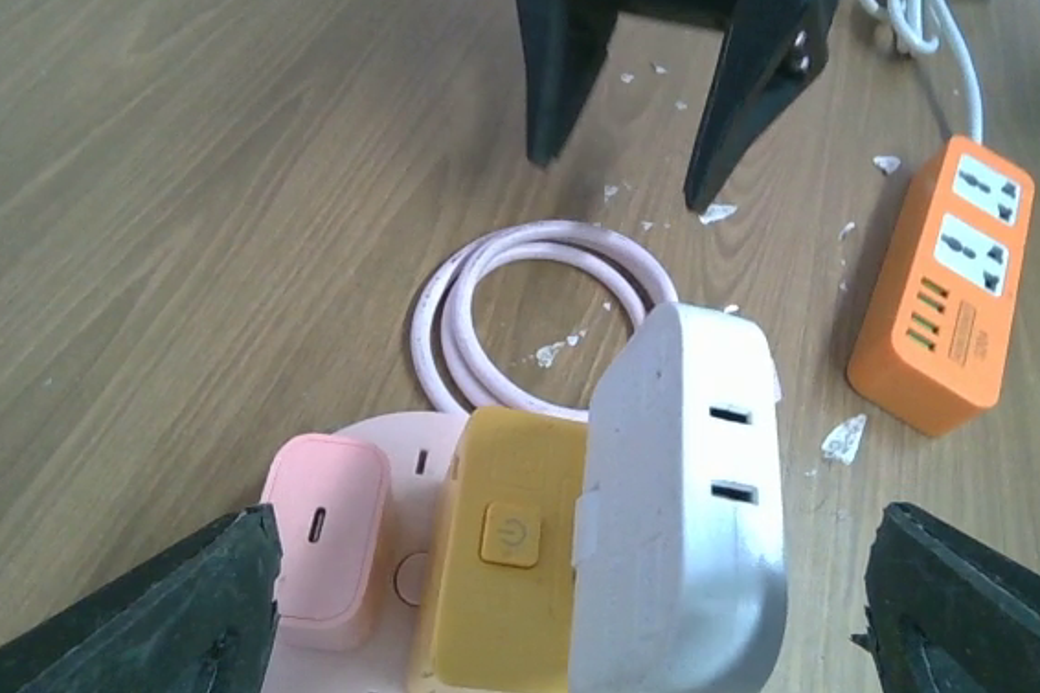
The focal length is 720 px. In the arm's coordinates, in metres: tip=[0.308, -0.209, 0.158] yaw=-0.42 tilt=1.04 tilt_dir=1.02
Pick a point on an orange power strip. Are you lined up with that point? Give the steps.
Orange power strip: pixel (932, 342)
Spot straight below the gripper: (508, 628)
Error right in the picture ≈ 0.177 m
Error up in the picture ≈ 0.118 m
Picture right, in the arm's axes = (cos(yaw), sin(yaw)) = (cos(-0.42), sin(-0.42)) = (0.913, -0.408)
Picture up, in the arm's axes = (-sin(yaw), cos(yaw)) = (0.408, 0.913)
Move = error right × picture right + error up × picture up = 0.177 × (0.913, -0.408) + 0.118 × (0.408, 0.913) = (0.210, 0.036) m
New position = tip + move = (0.308, -0.209) + (0.210, 0.036) = (0.518, -0.173) m
Distance to move = √(0.210² + 0.036²) = 0.213 m
Lined up (within 0.02 m)? 0.213 ≥ 0.02, so no
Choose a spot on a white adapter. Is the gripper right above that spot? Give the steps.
White adapter: pixel (680, 611)
Spot straight below the gripper: (508, 628)
Error right in the picture ≈ 0.016 m
Error up in the picture ≈ -0.006 m (measured in the arm's xy plane; from this camera angle, the point appears above the landing spot)
Picture right, in the arm's axes = (cos(yaw), sin(yaw)) = (cos(-0.42), sin(-0.42)) = (0.913, -0.408)
Picture up, in the arm's axes = (-sin(yaw), cos(yaw)) = (0.408, 0.913)
Move = error right × picture right + error up × picture up = 0.016 × (0.913, -0.408) + (-0.006) × (0.408, 0.913) = (0.012, -0.012) m
New position = tip + move = (0.308, -0.209) + (0.012, -0.012) = (0.320, -0.221) m
Distance to move = √(0.012² + (-0.012)²) = 0.017 m
Lined up (within 0.02 m)? 0.017 < 0.02, so yes
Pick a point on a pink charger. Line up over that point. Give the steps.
Pink charger: pixel (329, 486)
Spot straight below the gripper: (508, 628)
Error right in the picture ≈ -0.039 m
Error up in the picture ≈ 0.032 m
Picture right, in the arm's axes = (cos(yaw), sin(yaw)) = (cos(-0.42), sin(-0.42)) = (0.913, -0.408)
Picture up, in the arm's axes = (-sin(yaw), cos(yaw)) = (0.408, 0.913)
Move = error right × picture right + error up × picture up = -0.039 × (0.913, -0.408) + 0.032 × (0.408, 0.913) = (-0.023, 0.045) m
New position = tip + move = (0.308, -0.209) + (-0.023, 0.045) = (0.285, -0.164) m
Distance to move = √((-0.023)² + 0.045²) = 0.051 m
Already lined up (within 0.02 m)? 0.051 ≥ 0.02, so no
